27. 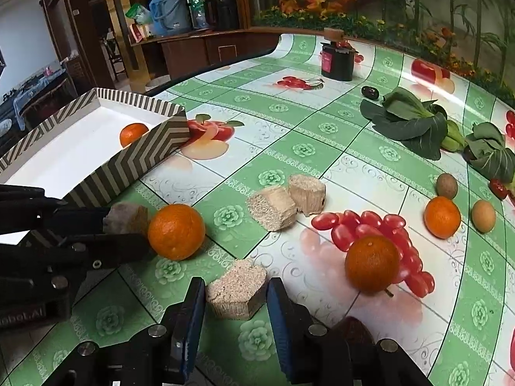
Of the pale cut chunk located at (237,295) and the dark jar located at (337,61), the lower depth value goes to the pale cut chunk.
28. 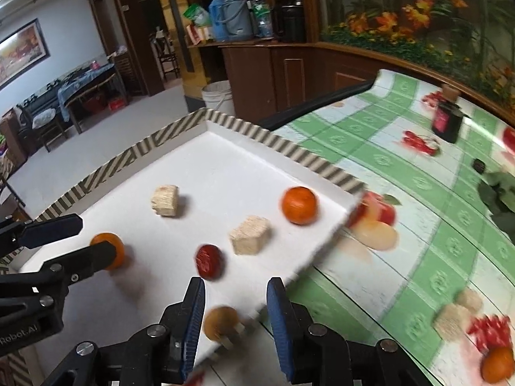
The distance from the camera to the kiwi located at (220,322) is 14.0 centimeters.
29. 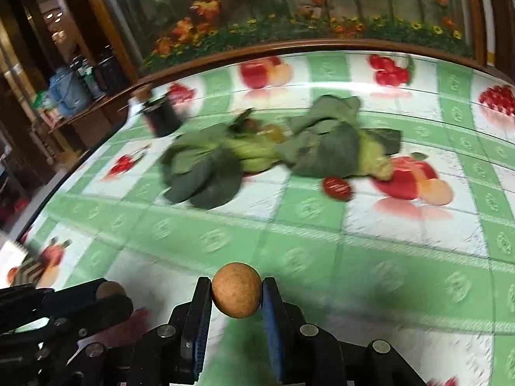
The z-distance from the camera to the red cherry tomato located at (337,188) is 18.1 centimeters.
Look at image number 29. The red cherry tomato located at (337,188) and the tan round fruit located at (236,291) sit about 12.7 centimeters from each other.
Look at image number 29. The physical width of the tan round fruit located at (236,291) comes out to 2.4 centimeters.
